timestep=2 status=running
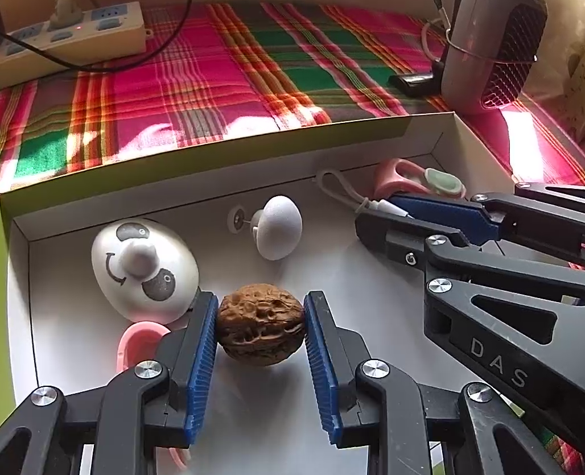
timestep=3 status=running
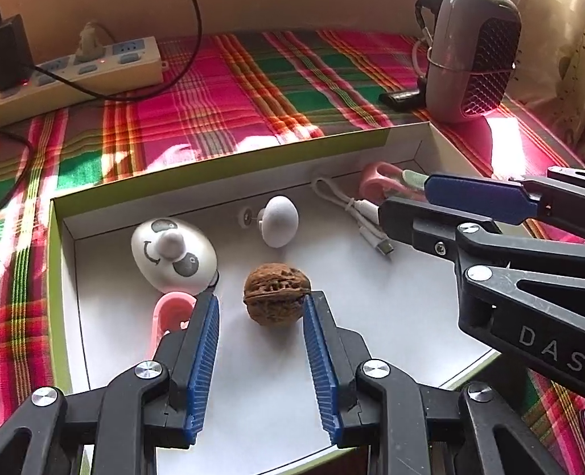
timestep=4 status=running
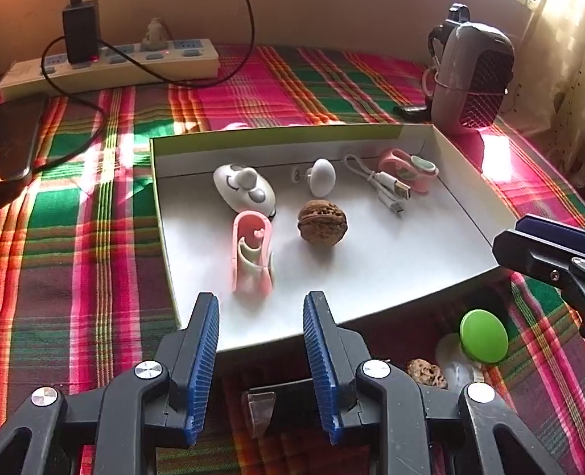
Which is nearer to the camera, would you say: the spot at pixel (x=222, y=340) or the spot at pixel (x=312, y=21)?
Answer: spot at pixel (x=222, y=340)
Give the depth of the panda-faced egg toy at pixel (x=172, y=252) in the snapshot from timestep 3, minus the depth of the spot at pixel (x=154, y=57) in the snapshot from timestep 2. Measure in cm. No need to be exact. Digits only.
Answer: -9
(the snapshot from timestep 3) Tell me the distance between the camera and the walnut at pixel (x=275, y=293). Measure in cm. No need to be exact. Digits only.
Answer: 14
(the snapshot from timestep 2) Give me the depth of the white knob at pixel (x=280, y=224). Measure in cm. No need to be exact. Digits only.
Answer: 14
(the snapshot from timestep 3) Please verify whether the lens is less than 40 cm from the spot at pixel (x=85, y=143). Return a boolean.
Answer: True
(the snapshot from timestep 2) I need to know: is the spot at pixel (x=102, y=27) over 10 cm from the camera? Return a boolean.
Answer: True
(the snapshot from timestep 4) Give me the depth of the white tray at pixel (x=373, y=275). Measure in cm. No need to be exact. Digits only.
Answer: 21
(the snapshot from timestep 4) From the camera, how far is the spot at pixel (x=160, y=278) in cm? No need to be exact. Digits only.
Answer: 18
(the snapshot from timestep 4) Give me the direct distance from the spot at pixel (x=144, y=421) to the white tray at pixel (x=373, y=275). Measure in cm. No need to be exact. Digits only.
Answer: 17
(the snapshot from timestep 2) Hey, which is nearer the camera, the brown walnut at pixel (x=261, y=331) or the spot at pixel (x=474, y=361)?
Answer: spot at pixel (x=474, y=361)
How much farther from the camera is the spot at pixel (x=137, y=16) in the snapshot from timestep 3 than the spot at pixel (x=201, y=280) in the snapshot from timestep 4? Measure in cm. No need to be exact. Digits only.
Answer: 14
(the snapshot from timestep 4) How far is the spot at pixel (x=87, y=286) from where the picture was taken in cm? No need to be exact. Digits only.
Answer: 17
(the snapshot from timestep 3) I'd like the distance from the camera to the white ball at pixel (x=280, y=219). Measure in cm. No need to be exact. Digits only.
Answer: 17
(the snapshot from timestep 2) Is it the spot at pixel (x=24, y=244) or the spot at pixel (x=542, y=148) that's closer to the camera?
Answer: spot at pixel (x=24, y=244)
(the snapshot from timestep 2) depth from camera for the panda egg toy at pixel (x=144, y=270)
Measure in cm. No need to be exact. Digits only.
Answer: 11
